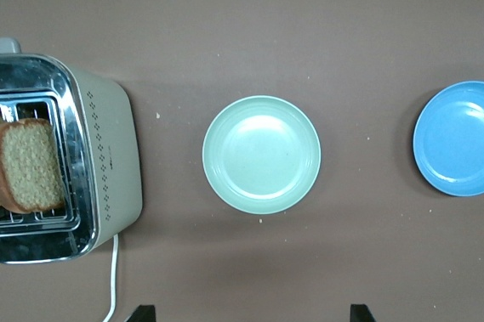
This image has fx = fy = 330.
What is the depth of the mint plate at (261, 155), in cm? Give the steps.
True span: about 20.0 cm
Edges: (202, 155), (321, 155)
Span in the image = 321 - 202 = 119 px
Distance from the camera = focal length * true span / span in the image = 330 * 20.0 / 119 = 55.5 cm
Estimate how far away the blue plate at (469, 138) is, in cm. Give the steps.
True span: about 20.0 cm
Edges: (468, 81), (468, 196)
Span in the image = 196 - 81 = 115 px
Distance from the camera = focal length * true span / span in the image = 330 * 20.0 / 115 = 57.4 cm
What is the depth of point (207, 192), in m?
0.583
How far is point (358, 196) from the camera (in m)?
0.596
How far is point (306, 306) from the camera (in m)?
0.624
